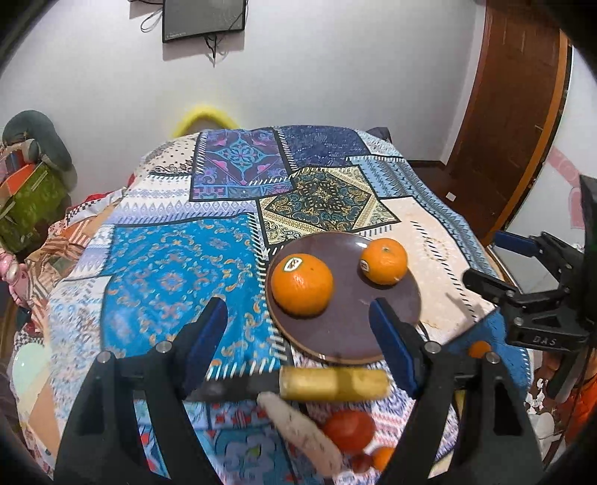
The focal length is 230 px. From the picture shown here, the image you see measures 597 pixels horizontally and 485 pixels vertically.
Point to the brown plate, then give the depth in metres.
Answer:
(343, 336), 0.233 metres

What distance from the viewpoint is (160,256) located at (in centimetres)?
28.1

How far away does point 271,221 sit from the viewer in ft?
1.232

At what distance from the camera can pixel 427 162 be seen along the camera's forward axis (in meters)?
1.838

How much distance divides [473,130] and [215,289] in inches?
87.44

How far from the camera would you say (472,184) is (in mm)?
1552

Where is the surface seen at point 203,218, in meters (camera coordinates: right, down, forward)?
(-0.158, -0.037, 0.354)

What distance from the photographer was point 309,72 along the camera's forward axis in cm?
101.8

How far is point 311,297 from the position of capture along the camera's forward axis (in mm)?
219

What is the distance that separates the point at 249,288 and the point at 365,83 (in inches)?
56.60

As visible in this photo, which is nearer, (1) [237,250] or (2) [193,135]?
(1) [237,250]

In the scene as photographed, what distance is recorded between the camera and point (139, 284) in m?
0.232

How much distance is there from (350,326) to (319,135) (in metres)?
0.470

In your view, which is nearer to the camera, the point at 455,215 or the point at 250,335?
the point at 250,335

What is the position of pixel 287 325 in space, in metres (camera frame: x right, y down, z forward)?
(-0.012, 0.088, 0.226)

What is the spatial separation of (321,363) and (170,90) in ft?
4.183

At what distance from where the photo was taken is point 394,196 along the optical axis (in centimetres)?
45.2

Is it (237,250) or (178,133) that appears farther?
(178,133)
